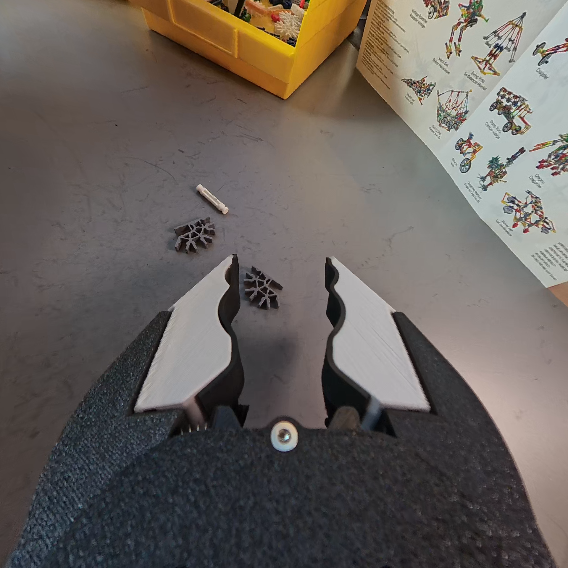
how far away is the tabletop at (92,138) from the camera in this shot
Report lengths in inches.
8.0 inches

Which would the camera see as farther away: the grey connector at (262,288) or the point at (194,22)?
the point at (194,22)

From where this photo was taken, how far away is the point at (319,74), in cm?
31.8 centimetres

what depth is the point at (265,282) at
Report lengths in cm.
17.9 centimetres

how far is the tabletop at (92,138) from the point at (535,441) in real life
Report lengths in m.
0.420 metres

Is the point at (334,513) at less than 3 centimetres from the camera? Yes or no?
no

